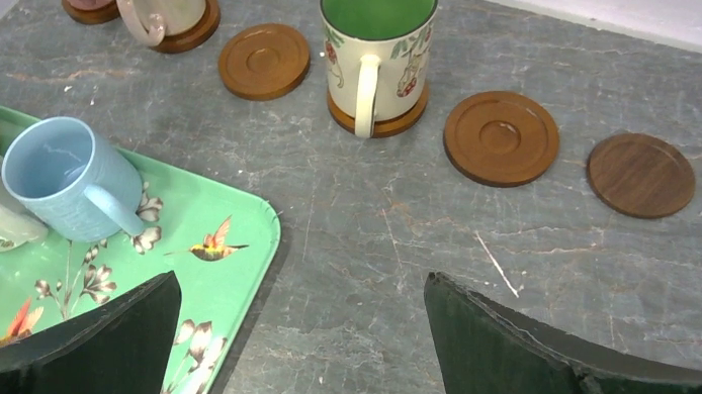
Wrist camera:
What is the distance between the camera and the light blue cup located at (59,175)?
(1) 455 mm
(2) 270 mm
(1)
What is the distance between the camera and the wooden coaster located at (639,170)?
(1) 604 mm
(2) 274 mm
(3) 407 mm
(3)
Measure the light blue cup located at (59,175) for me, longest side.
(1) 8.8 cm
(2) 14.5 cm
(2)
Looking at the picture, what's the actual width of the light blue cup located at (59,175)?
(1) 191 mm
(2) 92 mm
(2)
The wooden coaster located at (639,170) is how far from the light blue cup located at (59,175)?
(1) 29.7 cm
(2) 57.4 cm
(2)
